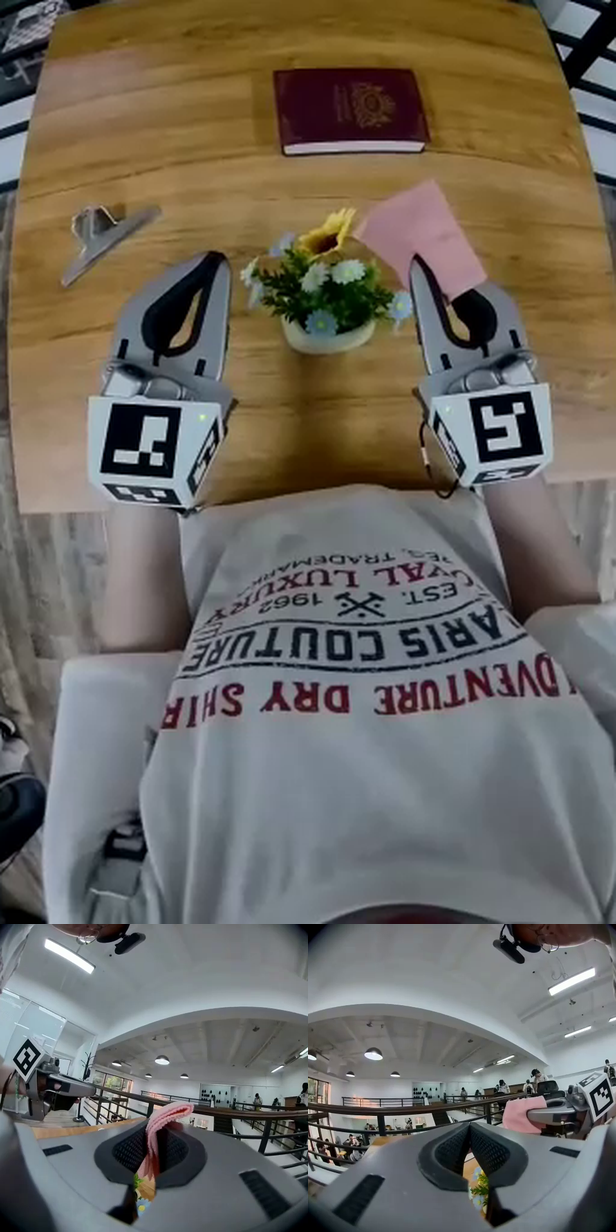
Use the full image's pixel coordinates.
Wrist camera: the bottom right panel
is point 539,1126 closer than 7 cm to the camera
No.
